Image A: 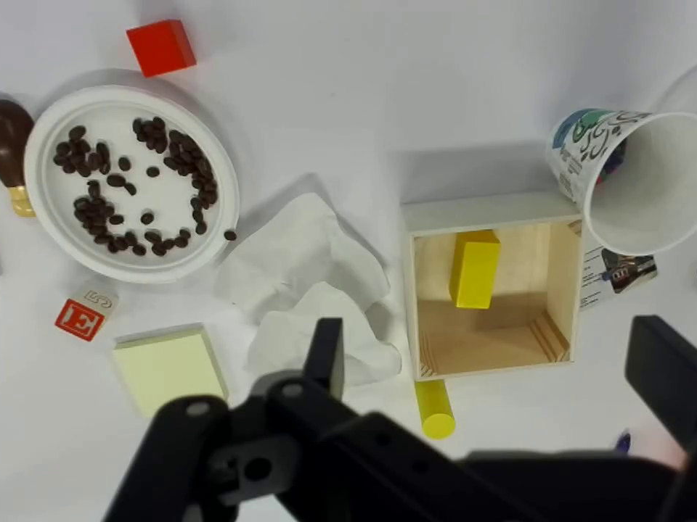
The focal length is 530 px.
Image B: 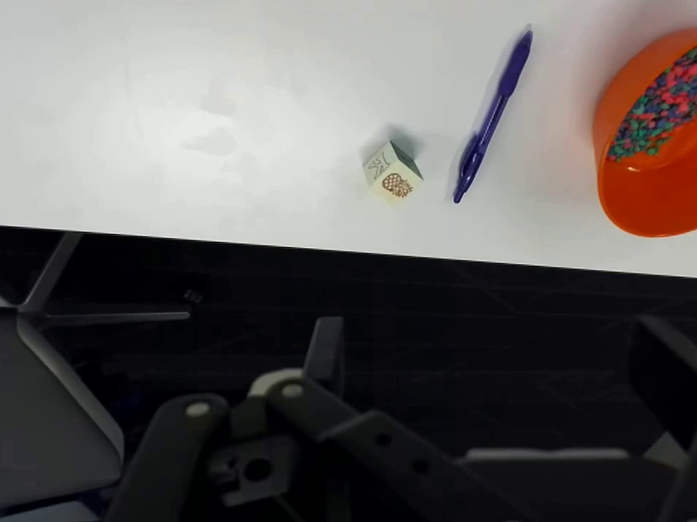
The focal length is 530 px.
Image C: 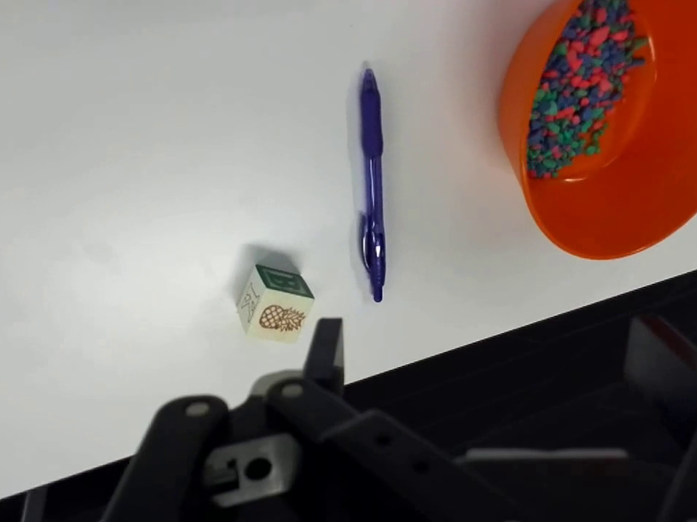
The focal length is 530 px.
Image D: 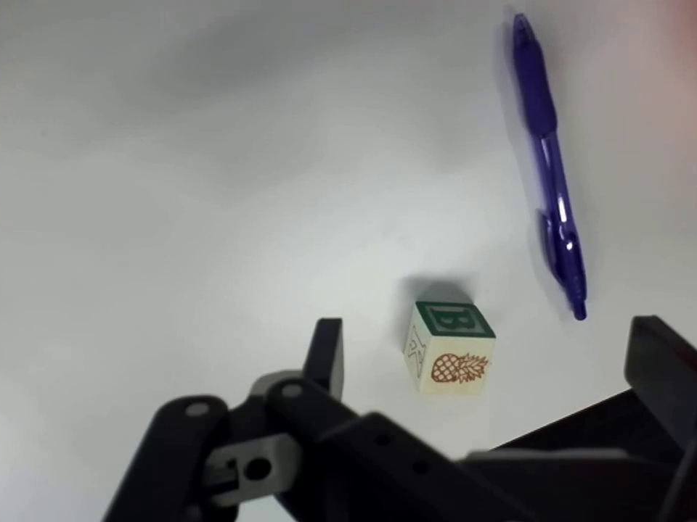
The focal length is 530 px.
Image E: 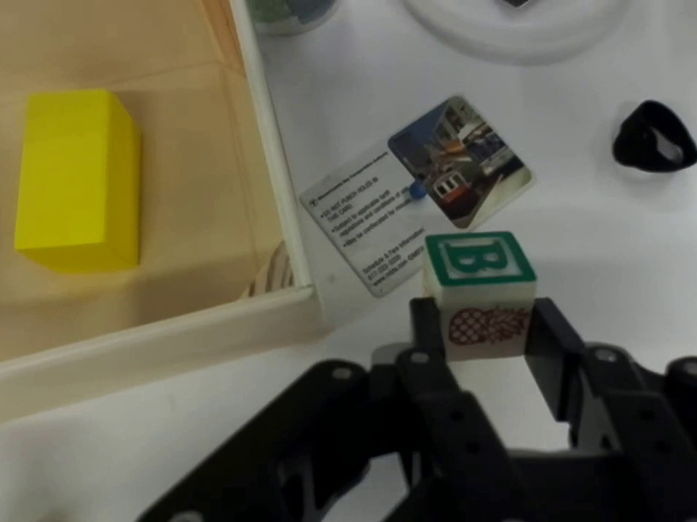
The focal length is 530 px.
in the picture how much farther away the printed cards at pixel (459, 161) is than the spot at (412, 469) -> 11.4 cm
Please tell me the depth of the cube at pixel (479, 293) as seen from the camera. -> 15.3 cm
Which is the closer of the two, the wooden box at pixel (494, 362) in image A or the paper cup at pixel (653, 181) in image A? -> The paper cup
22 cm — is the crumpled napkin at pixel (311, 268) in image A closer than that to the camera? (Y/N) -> N
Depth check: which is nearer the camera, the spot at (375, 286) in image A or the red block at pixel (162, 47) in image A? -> The red block at pixel (162, 47) in image A
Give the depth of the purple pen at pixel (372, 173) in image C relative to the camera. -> 30.2 cm
